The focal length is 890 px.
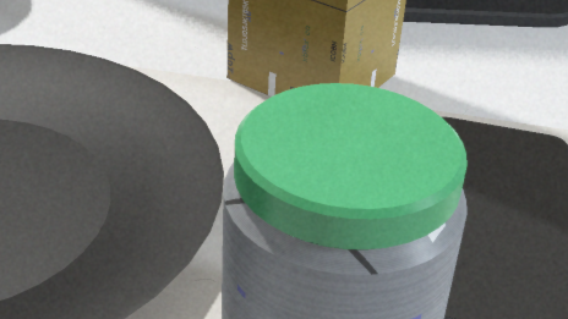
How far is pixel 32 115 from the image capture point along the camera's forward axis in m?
0.453

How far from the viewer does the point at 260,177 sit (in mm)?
255

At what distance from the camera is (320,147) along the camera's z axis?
0.879 feet

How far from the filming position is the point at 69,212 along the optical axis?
0.395 m

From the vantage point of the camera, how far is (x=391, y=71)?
1.672ft

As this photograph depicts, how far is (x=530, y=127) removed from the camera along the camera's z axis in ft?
1.572

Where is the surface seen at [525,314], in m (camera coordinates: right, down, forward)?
(0.096, 0.062, 0.352)

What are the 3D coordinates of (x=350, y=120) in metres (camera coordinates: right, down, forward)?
(0.021, -0.012, 0.281)

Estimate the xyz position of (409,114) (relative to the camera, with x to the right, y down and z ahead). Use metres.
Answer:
(0.040, -0.015, 0.286)

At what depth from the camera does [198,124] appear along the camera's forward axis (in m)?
0.431

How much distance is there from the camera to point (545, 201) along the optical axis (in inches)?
16.26

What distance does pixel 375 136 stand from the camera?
27.4 centimetres
